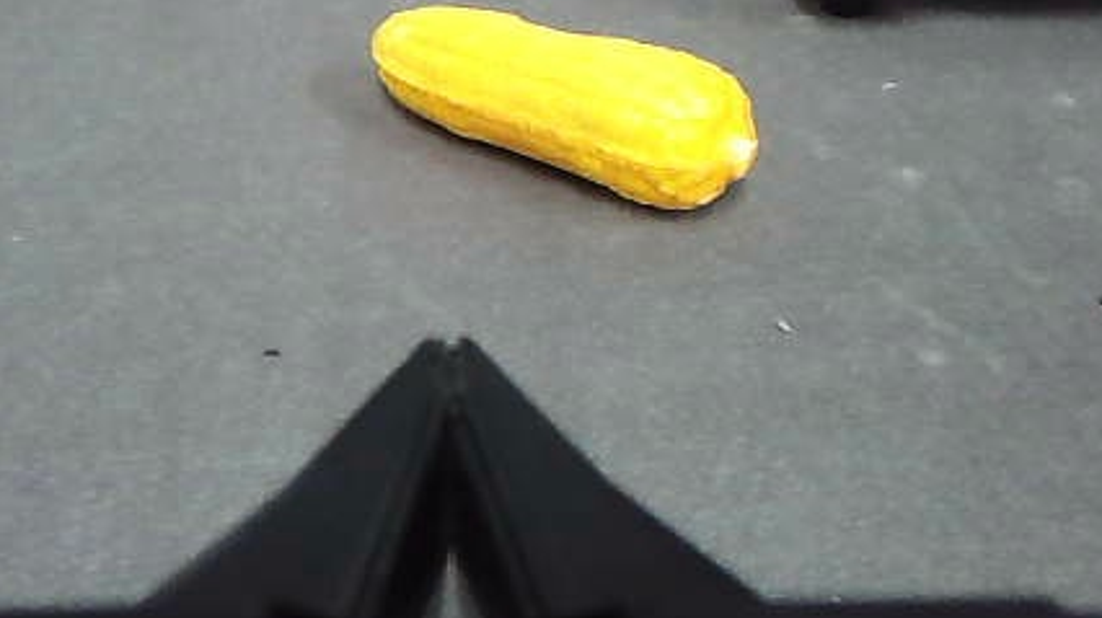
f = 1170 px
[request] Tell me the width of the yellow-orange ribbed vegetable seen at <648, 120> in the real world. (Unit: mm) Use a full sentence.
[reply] For the yellow-orange ribbed vegetable seen at <648, 120>, the width is 40 mm.
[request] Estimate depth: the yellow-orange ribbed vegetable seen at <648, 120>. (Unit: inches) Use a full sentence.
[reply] The camera sees the yellow-orange ribbed vegetable seen at <648, 120> at a depth of 12.9 in.
